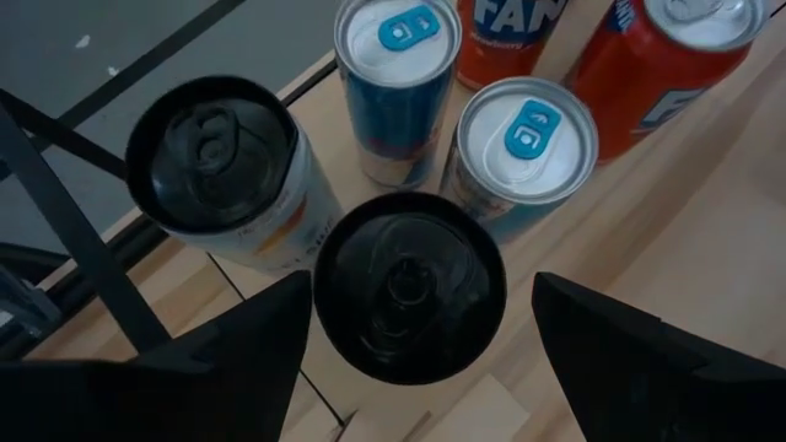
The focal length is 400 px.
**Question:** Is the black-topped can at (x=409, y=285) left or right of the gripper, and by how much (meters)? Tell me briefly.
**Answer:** 0.006 m left, approximately.

